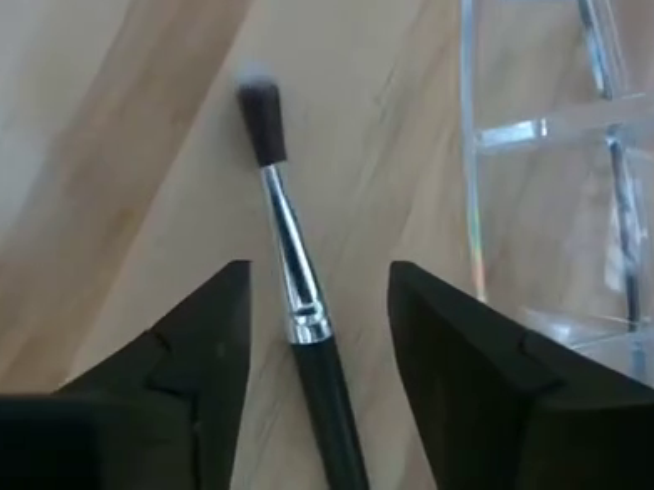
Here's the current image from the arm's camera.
**Question:** What's the approach-axis offset to the dark-handled brush located at 288,250 from the fingertips? In cm, please. Leave out the unit.
**Answer:** 3.5

**Question:** Which side of the fingers is the dark-handled brush located at 288,250 on, and how far over? In cm, please.
**Answer:** left 0.7

